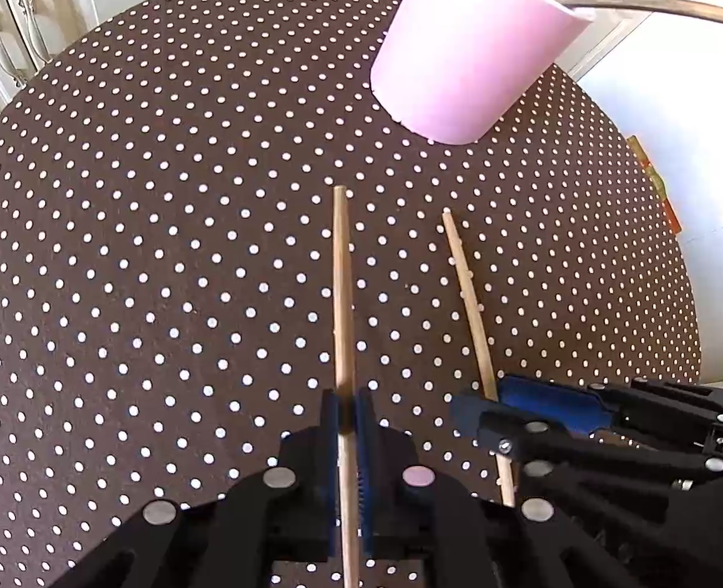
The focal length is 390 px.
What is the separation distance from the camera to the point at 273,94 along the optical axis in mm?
178

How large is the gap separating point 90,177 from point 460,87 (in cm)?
18.1

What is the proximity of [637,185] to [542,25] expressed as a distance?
0.236 metres

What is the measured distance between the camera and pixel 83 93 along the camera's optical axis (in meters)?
0.145

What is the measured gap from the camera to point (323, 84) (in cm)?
18.9

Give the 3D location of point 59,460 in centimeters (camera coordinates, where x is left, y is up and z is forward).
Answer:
(12.4, -6.8, 11.1)

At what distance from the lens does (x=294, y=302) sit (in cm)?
15.8

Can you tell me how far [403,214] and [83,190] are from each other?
0.504 feet

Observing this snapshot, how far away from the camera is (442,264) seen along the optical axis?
184mm

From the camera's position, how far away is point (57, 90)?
14.0 centimetres

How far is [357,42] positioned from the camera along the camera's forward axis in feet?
0.679

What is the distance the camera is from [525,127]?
23.3cm

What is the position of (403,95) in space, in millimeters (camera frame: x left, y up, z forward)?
(-23, 106, 185)

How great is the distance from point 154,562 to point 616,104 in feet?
3.839

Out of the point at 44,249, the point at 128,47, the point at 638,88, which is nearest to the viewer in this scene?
the point at 44,249

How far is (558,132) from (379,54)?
15.2cm

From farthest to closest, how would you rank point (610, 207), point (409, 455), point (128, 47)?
point (610, 207) → point (128, 47) → point (409, 455)

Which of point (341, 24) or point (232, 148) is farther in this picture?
point (341, 24)

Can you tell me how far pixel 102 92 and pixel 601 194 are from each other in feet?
1.095

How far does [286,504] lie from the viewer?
6.7 centimetres

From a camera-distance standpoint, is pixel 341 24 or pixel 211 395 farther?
pixel 341 24

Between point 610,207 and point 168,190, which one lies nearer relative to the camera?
point 168,190

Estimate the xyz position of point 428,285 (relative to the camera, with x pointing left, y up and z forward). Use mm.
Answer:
(-31, 4, 178)
